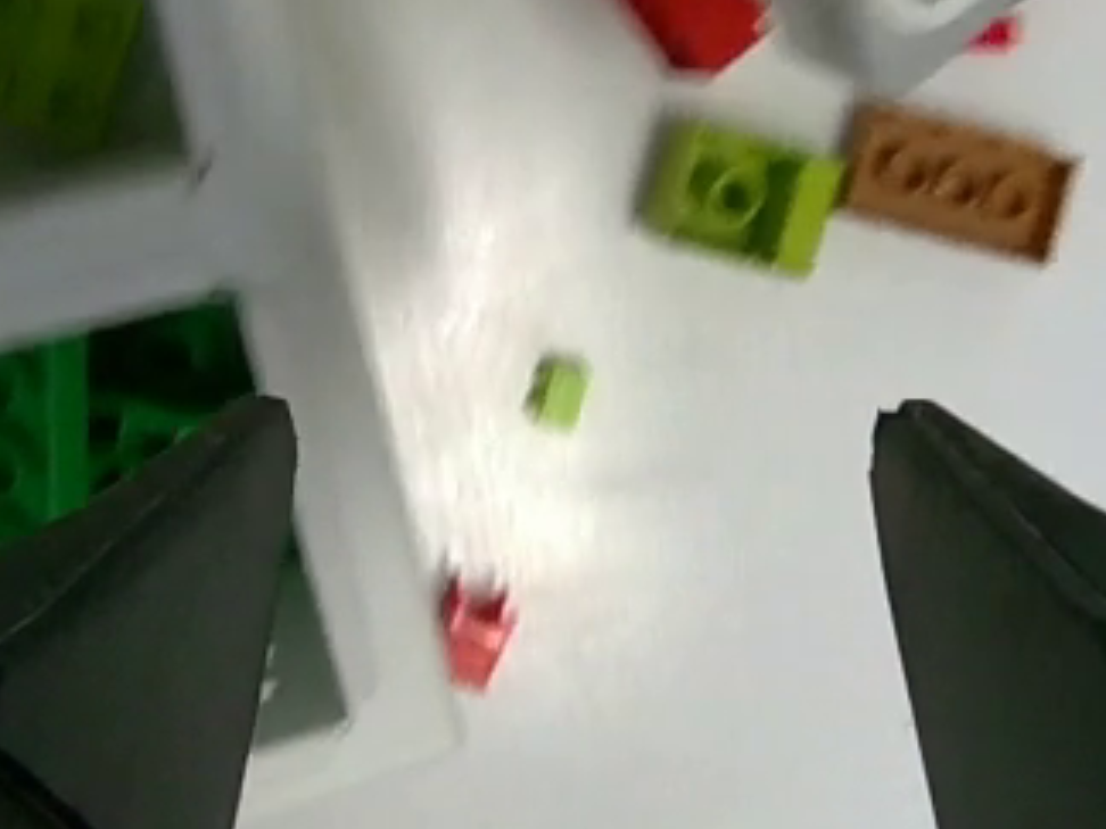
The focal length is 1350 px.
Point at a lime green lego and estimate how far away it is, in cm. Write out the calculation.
Position in the image: (735, 192)
Edges: (657, 172), (827, 221)
Span in pixels = √((827 − 657)² + (221 − 172)²) = 177 px
Actual span ≈ 4.6 cm
Distance from the camera = focal length × actual span / span in pixels = 1350 × 4.6 / 177 = 35.1 cm
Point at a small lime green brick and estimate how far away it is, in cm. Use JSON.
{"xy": [561, 376], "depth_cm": 34.7}
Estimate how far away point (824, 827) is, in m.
0.390
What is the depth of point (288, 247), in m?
0.203
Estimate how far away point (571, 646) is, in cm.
36.3
